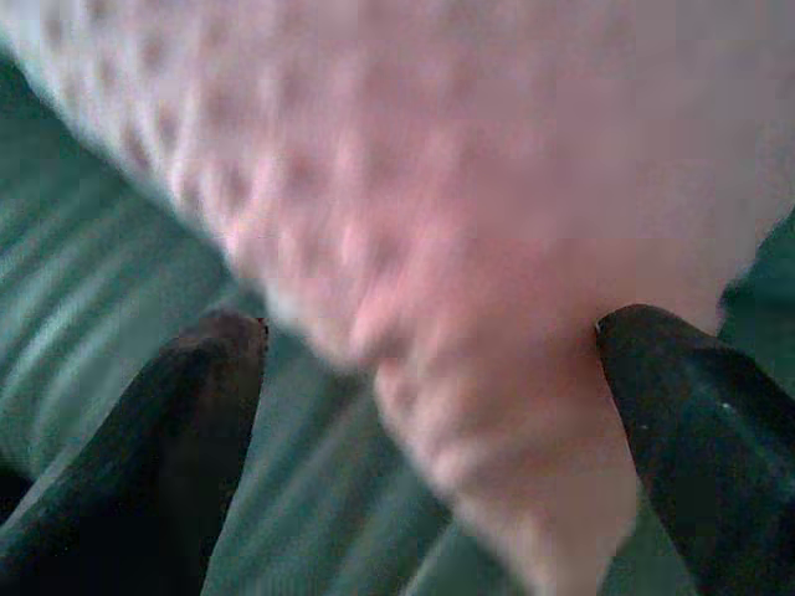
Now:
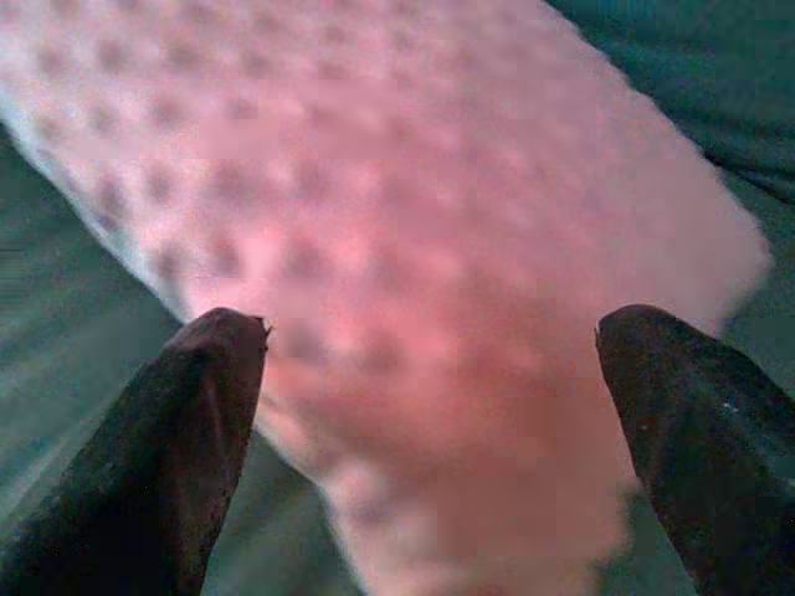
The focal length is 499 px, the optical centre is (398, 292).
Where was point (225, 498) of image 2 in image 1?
on the gripper
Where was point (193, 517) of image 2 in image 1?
on the gripper
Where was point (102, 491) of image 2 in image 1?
on the gripper
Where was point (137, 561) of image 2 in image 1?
on the gripper
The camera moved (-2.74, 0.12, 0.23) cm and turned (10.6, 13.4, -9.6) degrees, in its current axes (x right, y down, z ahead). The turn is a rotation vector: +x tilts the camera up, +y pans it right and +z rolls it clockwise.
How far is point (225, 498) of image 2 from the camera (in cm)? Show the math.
Match in image 1: it moves with the camera, so can't triangulate
Depth ≈ 8.2 cm
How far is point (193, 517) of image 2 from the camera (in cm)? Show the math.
Match in image 1: it moves with the camera, so can't triangulate
Depth ≈ 7.0 cm
